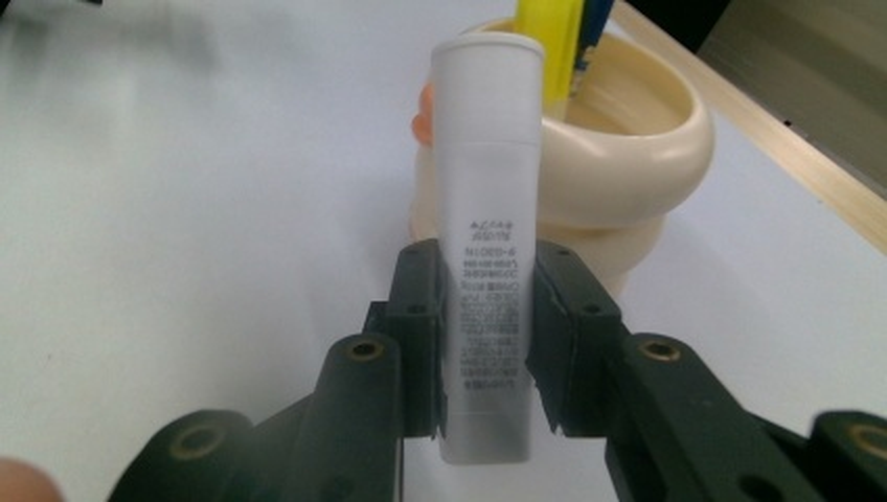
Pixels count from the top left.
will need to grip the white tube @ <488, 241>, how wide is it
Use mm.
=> 17 mm.
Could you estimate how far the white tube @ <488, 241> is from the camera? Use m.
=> 0.08 m.
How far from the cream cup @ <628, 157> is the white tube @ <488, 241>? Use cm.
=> 7 cm.
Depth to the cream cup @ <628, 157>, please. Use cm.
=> 13 cm.
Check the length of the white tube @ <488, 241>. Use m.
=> 0.08 m.
